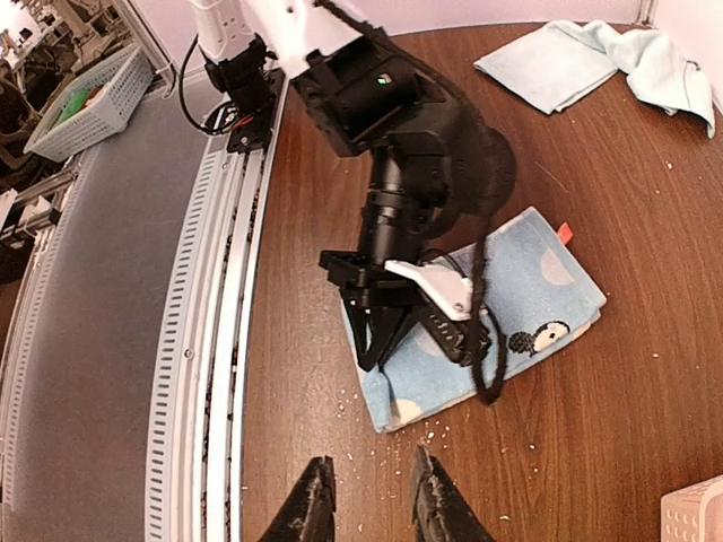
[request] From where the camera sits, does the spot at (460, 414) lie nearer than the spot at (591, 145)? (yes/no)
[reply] Yes
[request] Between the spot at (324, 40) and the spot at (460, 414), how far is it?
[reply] 319 mm
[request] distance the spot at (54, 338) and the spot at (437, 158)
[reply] 613 mm
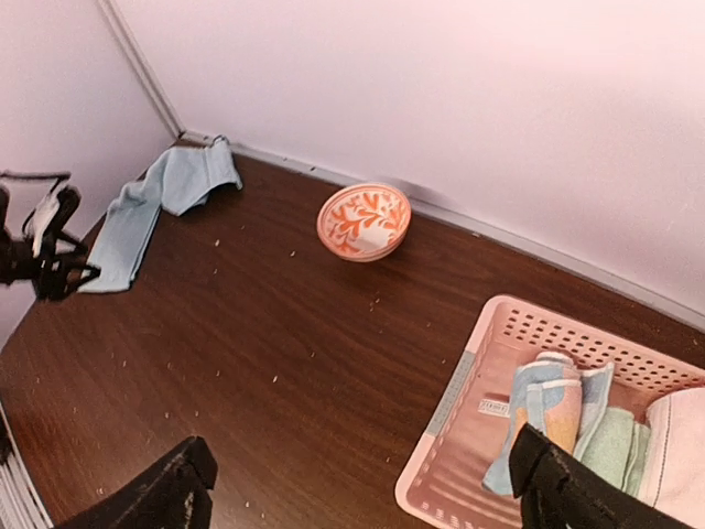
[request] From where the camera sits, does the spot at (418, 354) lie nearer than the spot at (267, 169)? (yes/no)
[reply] Yes
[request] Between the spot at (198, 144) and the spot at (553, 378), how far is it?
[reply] 802 mm
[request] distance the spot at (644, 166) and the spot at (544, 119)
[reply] 114 mm
